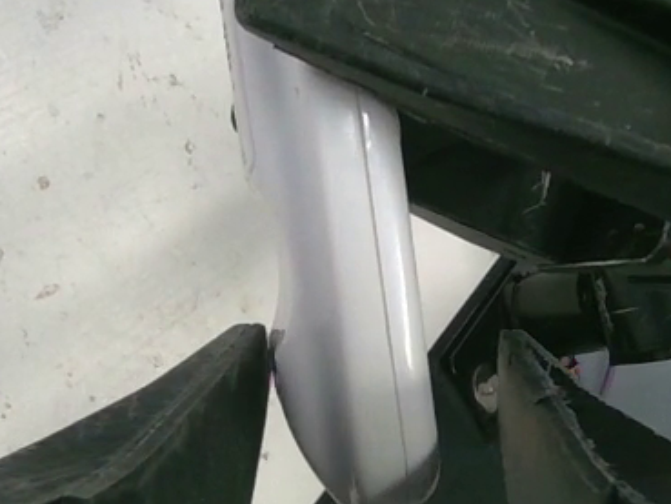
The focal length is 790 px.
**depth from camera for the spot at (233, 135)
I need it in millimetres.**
Around 409 mm

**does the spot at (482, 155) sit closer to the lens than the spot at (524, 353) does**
No

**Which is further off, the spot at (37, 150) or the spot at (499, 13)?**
The spot at (37, 150)

